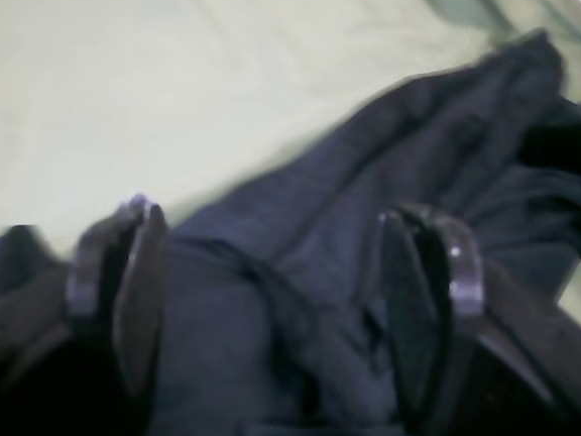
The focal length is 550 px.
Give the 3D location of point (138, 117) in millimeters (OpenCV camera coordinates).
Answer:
(-77, -50, 284)

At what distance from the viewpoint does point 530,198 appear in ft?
1.09

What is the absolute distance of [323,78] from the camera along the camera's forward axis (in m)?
0.34

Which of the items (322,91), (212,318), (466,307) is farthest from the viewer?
(322,91)

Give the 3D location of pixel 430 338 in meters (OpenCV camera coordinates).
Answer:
(0.021, 0.018, 0.080)

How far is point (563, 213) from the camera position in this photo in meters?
0.34

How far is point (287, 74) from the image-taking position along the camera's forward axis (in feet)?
1.09

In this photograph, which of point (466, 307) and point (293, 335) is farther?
point (293, 335)

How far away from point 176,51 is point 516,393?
285 mm

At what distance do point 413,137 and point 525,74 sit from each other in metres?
0.12

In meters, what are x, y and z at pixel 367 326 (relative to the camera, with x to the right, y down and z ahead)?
(0.036, 0.051, 0.253)

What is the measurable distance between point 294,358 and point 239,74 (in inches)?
6.58

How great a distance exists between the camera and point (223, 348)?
0.768ft

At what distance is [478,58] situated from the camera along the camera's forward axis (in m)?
0.40

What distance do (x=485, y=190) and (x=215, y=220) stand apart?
0.551 feet

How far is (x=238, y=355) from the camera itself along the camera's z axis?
23.4cm

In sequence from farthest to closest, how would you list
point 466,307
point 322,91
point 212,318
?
point 322,91, point 212,318, point 466,307

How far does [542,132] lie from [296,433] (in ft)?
0.82

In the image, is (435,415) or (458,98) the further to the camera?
(458,98)

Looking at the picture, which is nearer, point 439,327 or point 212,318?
point 439,327

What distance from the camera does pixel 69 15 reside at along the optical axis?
11.89 inches

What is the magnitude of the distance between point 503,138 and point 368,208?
0.12 metres

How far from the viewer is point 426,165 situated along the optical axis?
31.5cm
